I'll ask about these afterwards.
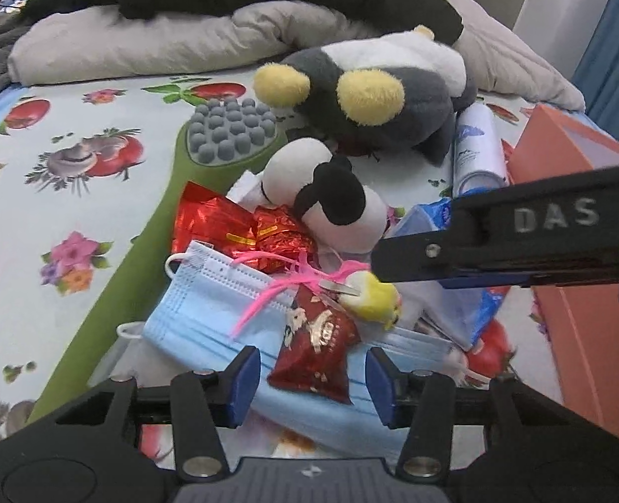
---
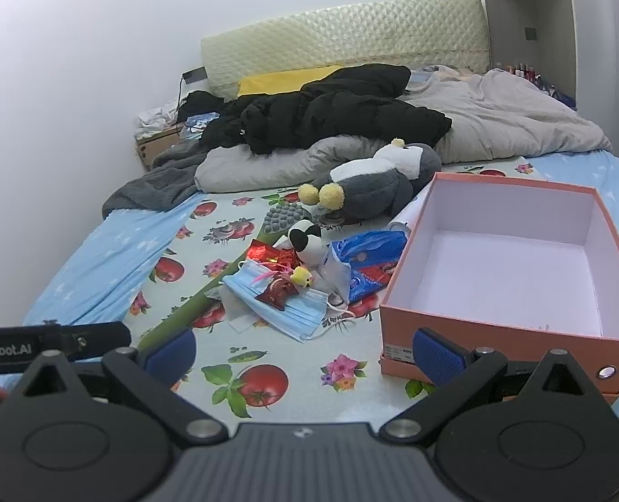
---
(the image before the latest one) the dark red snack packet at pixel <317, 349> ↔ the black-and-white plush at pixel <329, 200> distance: 9cm
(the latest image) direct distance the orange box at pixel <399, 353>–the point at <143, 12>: 243cm
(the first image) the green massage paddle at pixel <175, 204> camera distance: 26cm
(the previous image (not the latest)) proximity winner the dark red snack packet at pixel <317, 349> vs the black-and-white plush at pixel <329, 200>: the dark red snack packet
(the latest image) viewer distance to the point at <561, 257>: 47cm
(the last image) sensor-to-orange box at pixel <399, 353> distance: 36cm
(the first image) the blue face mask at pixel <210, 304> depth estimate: 20cm
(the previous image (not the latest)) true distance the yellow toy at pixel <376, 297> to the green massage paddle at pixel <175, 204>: 15cm
